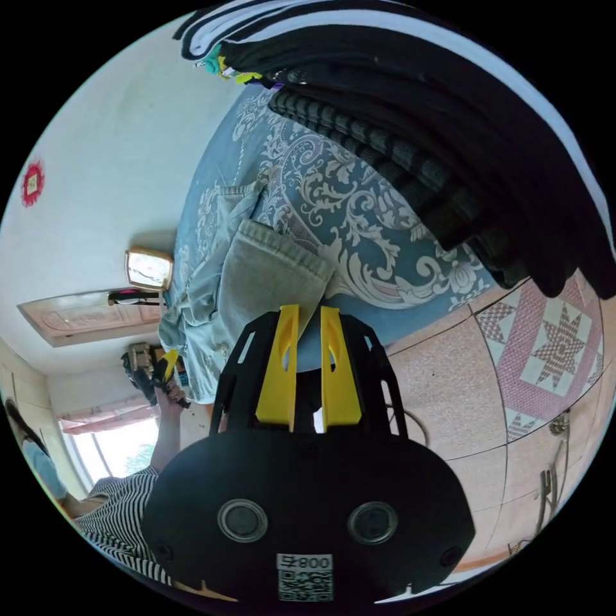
Measured from the camera, point (169, 240) is 33.4 inches away.
Judging by eye, point (204, 200) is 19.4 inches from the camera.
In terms of distance to the camera, between point (303, 182) and point (366, 259) the larger belongs to point (303, 182).
